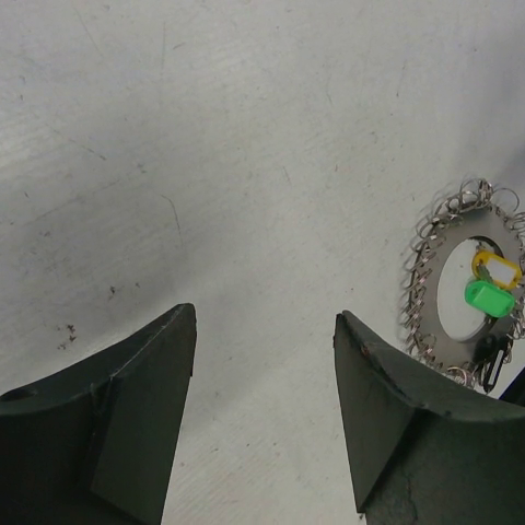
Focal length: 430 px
[INFO] jaw tip to the green tag at x=485, y=295 distance (millimetres): 261
[INFO] L/R offset to the yellow key at x=504, y=272 (millimetres; count left as positive): -191
[INFO] the yellow key at x=504, y=272 distance from viewpoint (millimetres): 354
